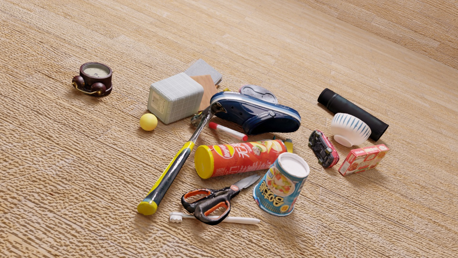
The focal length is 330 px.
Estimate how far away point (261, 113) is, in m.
0.827
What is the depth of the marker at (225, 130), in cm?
80.2
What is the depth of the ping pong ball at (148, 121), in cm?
76.2
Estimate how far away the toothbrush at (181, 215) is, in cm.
61.8
